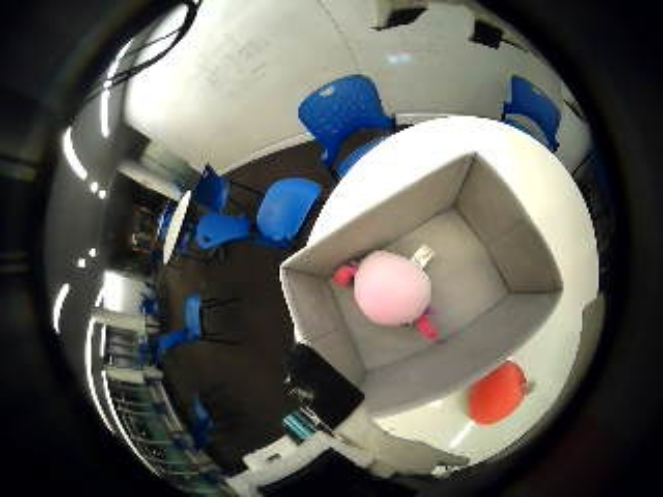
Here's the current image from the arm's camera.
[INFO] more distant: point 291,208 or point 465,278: point 291,208
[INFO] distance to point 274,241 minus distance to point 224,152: -140.4 centimetres
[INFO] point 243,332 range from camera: 142.8 centimetres
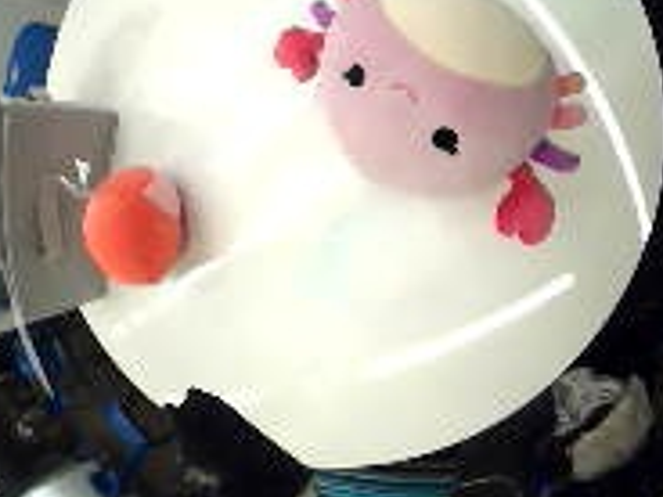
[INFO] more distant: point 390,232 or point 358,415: point 358,415
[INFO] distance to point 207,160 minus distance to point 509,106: 15.1 centimetres
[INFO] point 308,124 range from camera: 19.6 centimetres
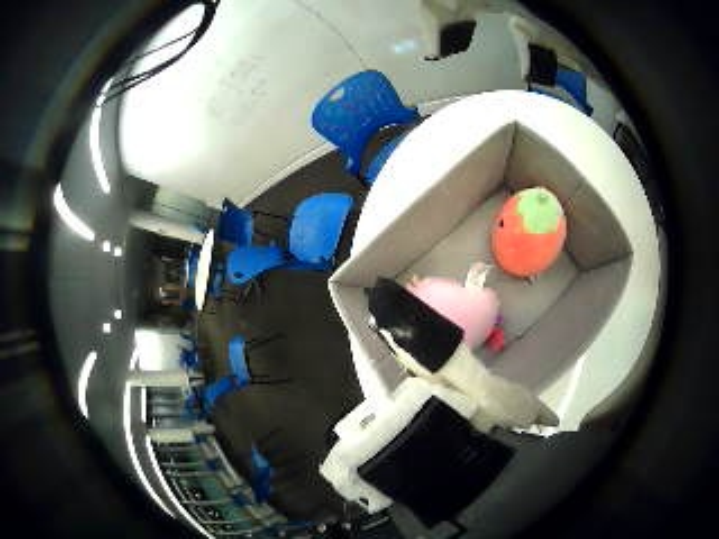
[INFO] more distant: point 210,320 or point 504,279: point 210,320
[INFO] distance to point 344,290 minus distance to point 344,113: -39.4 centimetres
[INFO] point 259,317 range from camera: 197.4 centimetres
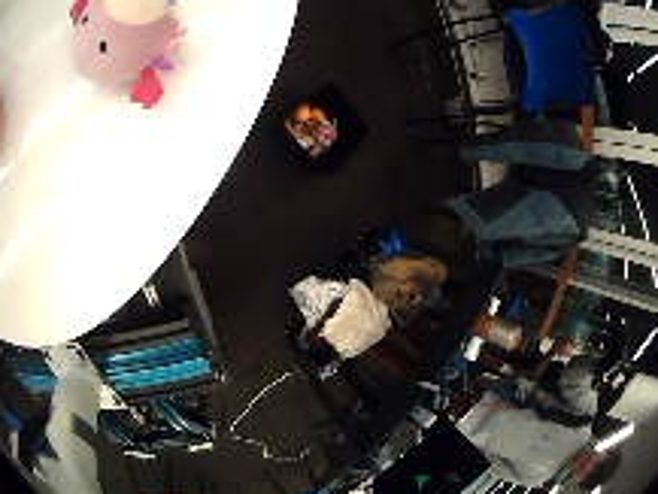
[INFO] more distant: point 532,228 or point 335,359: point 335,359
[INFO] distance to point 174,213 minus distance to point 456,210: -77.5 centimetres
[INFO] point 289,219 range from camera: 110.9 centimetres
